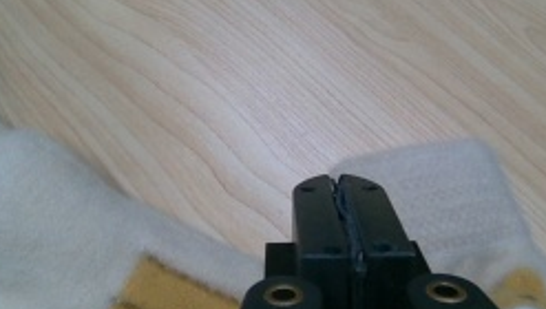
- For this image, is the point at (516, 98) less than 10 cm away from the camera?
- No
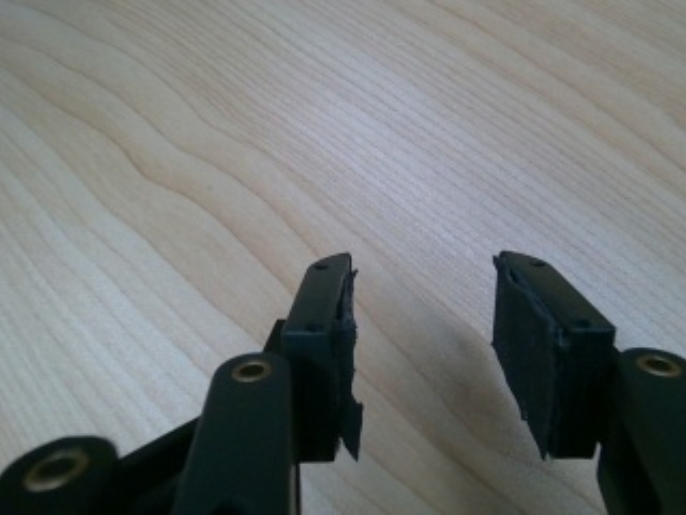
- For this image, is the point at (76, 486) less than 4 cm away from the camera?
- No
